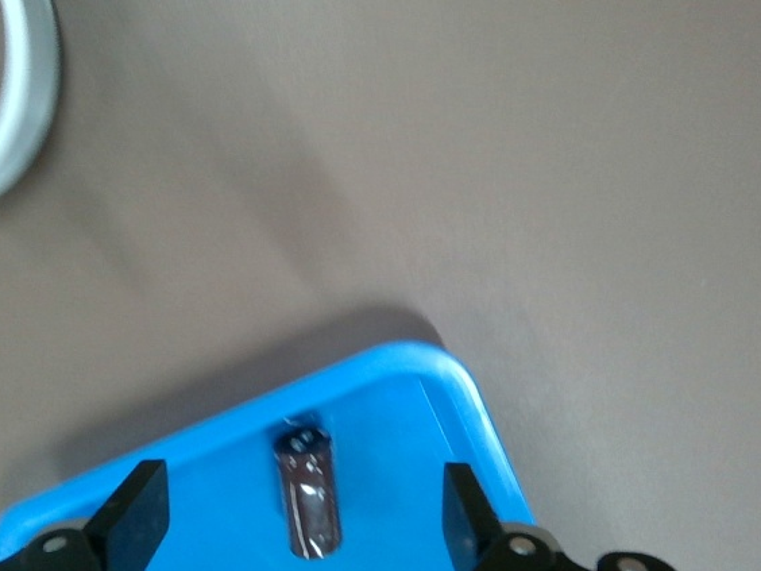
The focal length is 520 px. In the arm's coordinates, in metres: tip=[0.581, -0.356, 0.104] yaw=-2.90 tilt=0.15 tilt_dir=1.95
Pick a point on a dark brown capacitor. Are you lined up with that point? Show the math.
Dark brown capacitor: pixel (304, 452)
Where the gripper would land: (311, 394)
Gap right in the image: about -0.005 m
Gap up in the image: about -0.034 m
Image right, in the arm's axes = (cos(yaw), sin(yaw)) = (cos(-2.90), sin(-2.90)) = (-0.971, -0.239)
Image up, in the arm's axes = (-sin(yaw), cos(yaw)) = (0.239, -0.971)
Move = gap right * image right + gap up * image up = -0.005 * (-0.971, -0.239) + (-0.034) * (0.239, -0.971) = (-0.003, 0.034) m
Target = tip + move = (0.581, -0.356) + (-0.003, 0.034) = (0.578, -0.322) m
Distance to move = sqrt((-0.003)^2 + 0.034^2) = 0.034 m
Lined up (within 0.02 m)? 0.034 >= 0.02, so no
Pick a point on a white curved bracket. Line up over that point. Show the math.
White curved bracket: pixel (19, 123)
Where the gripper would land: (311, 394)
Gap right in the image: about -0.120 m
Gap up in the image: about 0.122 m
Image right, in the arm's axes = (cos(yaw), sin(yaw)) = (cos(-2.90), sin(-2.90)) = (-0.971, -0.239)
Image up, in the arm's axes = (-sin(yaw), cos(yaw)) = (0.239, -0.971)
Move = gap right * image right + gap up * image up = -0.120 * (-0.971, -0.239) + 0.122 * (0.239, -0.971) = (0.146, -0.090) m
Target = tip + move = (0.581, -0.356) + (0.146, -0.090) = (0.727, -0.446) m
Distance to move = sqrt(0.146^2 + (-0.090)^2) = 0.172 m
Lined up before moving (within 0.02 m)? 0.172 >= 0.02, so no
